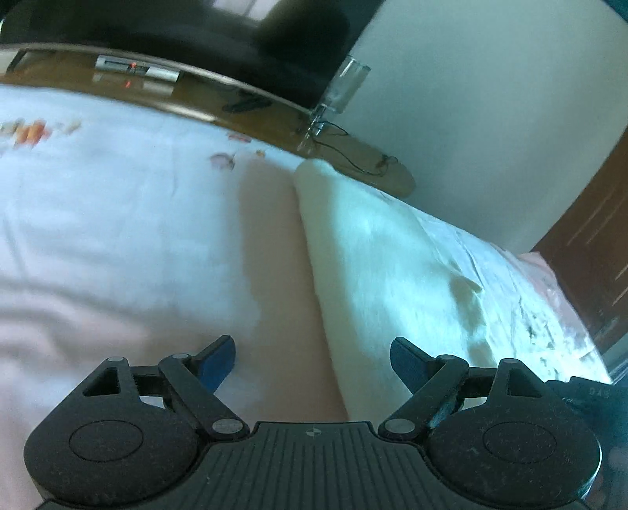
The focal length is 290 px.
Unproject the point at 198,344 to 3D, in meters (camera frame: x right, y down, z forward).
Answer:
(-0.053, 0.034, 0.126)

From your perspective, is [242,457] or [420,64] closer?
[242,457]

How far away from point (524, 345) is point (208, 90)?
0.90 metres

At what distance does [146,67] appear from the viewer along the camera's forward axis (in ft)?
1.73

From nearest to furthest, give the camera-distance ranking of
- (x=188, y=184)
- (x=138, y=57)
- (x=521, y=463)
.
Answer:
1. (x=521, y=463)
2. (x=188, y=184)
3. (x=138, y=57)

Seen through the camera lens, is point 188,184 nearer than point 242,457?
No

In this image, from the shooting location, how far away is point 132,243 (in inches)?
5.46

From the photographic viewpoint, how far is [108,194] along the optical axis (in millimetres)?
150

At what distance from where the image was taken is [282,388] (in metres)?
0.14

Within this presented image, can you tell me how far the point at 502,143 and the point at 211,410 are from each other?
1.50 m

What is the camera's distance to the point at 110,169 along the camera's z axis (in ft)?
0.54

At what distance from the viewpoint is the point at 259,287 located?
17.0 cm

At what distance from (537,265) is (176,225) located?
38.70 inches

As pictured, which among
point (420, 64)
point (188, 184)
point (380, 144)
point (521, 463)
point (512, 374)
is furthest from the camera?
point (380, 144)

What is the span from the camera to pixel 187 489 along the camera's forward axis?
40mm

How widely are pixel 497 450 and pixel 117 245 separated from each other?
0.578ft

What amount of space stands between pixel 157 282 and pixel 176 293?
1.1cm

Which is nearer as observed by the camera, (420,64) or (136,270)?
(136,270)

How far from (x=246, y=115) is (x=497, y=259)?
2.281ft

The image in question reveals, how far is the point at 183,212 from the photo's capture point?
0.18 meters

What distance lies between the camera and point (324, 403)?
140 millimetres

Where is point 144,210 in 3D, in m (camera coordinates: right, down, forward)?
(-0.105, -0.038, 0.158)

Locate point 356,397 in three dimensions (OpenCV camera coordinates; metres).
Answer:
(0.021, 0.063, 0.137)
